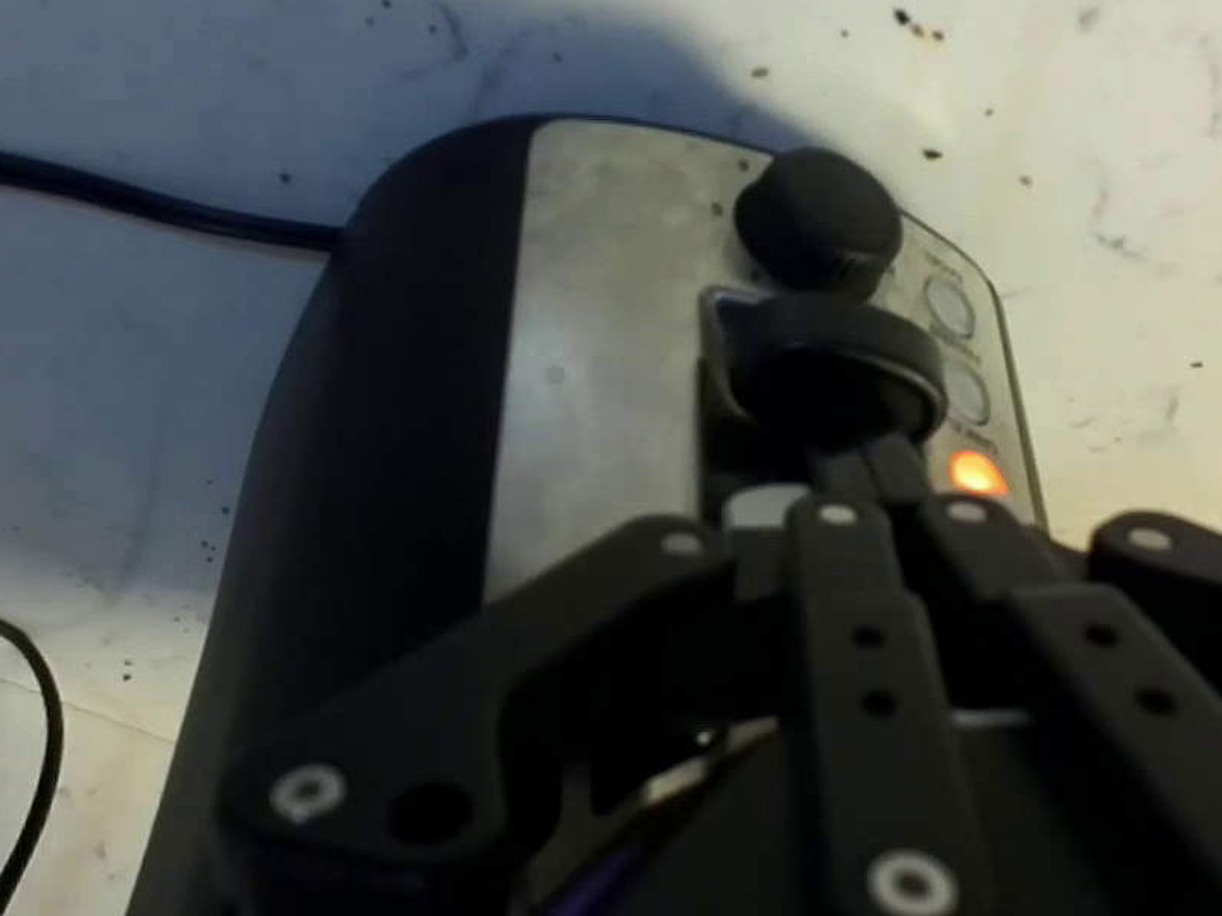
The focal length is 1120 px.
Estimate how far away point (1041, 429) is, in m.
0.302
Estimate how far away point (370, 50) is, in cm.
21.6
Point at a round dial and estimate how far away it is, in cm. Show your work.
Location: (819, 219)
Edges: (762, 171), (878, 281)
Apparent size = √((878 − 762)² + (281 − 171)²) = 160 px
Real size ≈ 2.7 cm
Depth = focal length × real size / apparent size = 1120 × 2.7 / 160 = 18.9 cm
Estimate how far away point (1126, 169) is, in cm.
23.4
